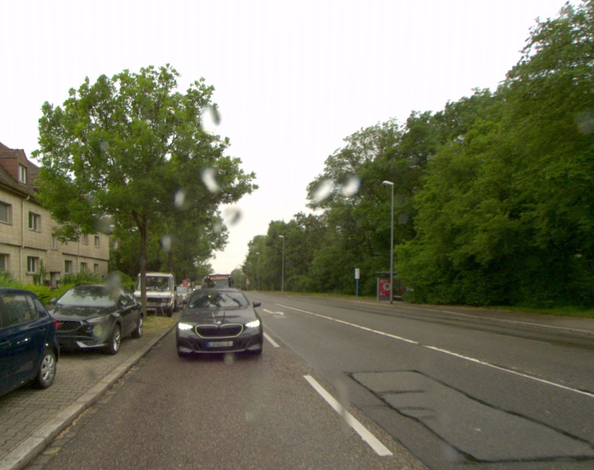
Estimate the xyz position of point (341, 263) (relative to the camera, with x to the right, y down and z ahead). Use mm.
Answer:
(4941, 3696, 49239)

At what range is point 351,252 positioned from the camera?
4945cm

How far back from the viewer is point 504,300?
26187mm

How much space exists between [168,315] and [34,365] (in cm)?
1500

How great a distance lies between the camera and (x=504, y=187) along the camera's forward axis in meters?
24.0

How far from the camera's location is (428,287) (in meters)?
32.1

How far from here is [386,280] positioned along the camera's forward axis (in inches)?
1593

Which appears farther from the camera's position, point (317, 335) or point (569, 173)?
point (569, 173)

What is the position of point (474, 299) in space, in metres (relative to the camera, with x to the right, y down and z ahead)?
(11.61, 4.59, 28.32)

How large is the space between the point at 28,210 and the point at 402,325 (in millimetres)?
20547

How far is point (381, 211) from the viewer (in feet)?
142

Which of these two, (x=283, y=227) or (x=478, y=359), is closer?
(x=478, y=359)

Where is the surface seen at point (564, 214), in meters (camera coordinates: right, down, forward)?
(10.58, -0.63, 18.39)

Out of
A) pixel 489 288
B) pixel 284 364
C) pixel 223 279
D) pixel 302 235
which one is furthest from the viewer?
pixel 302 235

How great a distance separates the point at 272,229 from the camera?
80.1m

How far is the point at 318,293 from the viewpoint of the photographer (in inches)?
2255

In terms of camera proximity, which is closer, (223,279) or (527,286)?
(527,286)

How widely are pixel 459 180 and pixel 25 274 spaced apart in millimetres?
28213

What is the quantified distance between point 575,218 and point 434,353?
1187 centimetres

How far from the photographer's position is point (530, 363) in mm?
8446

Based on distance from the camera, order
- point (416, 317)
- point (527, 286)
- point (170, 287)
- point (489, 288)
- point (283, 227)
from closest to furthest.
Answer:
point (170, 287) < point (416, 317) < point (527, 286) < point (489, 288) < point (283, 227)

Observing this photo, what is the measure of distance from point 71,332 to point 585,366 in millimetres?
9942

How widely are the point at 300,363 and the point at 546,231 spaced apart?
17.0 m
